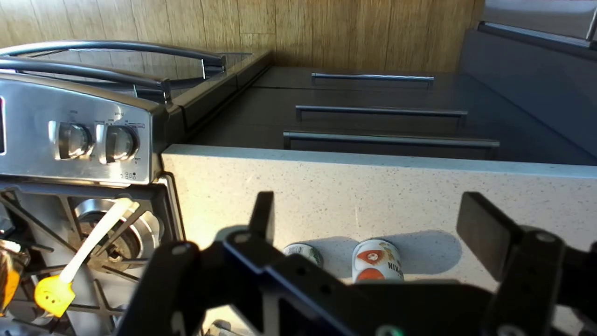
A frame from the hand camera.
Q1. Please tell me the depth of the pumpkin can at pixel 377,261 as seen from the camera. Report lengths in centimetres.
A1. 47.5 centimetres

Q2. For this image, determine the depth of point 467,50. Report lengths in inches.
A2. 44.8 inches

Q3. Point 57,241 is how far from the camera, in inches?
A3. 21.7 inches

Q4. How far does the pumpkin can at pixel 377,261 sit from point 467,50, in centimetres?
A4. 95.5 centimetres

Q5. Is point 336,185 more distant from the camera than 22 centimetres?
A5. yes

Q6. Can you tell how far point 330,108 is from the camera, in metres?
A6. 0.680 metres

